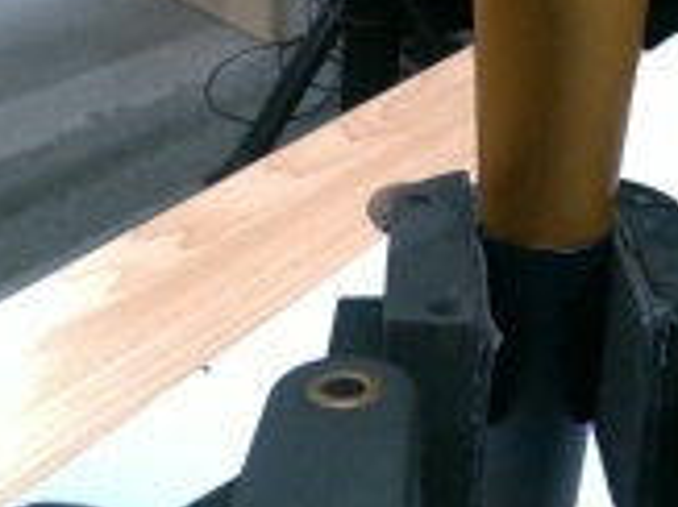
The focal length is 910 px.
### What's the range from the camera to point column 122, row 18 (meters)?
2.1 metres.

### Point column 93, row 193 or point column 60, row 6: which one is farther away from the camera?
Point column 60, row 6.

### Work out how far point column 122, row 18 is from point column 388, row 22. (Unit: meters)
0.8 metres.

